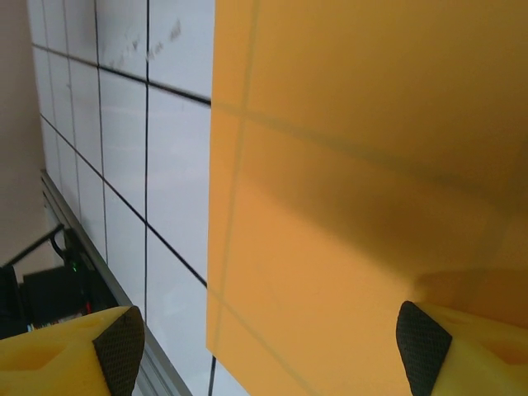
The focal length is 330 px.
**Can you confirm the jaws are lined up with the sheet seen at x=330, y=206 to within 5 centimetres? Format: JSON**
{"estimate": true}

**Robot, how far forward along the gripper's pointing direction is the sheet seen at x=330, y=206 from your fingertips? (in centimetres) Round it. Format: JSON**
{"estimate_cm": 3}

